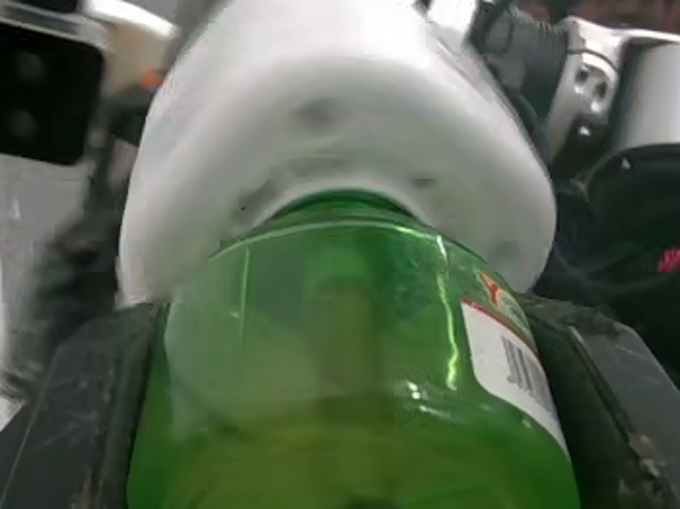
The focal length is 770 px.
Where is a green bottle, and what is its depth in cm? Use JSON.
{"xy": [350, 476], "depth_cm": 6.7}
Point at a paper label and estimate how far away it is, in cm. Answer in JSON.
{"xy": [510, 370], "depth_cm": 7.0}
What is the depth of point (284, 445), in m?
0.07
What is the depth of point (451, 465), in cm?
6.6
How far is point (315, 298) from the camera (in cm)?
7.3
